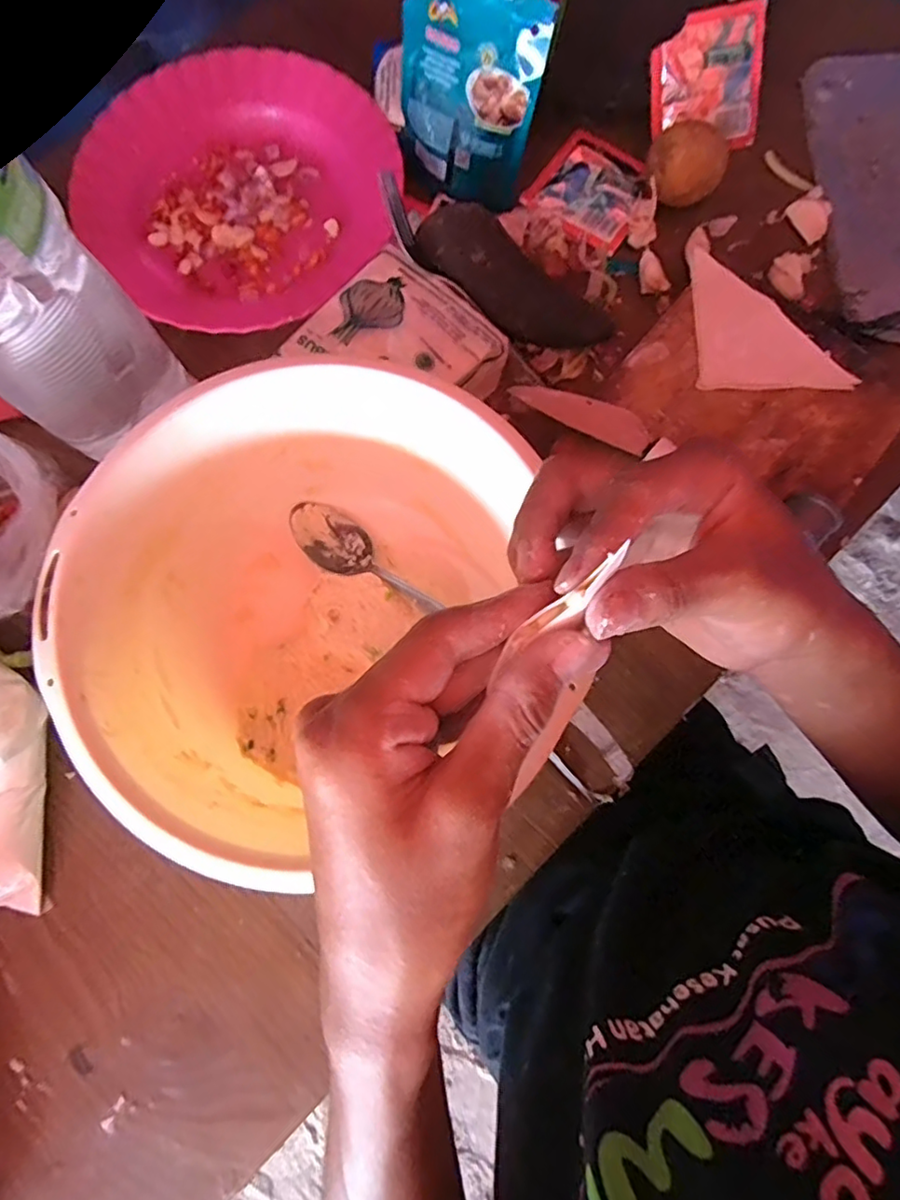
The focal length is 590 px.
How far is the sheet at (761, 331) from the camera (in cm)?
38.4
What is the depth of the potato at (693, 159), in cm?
40.1
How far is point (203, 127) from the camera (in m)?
0.39
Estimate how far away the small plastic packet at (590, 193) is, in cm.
42.1
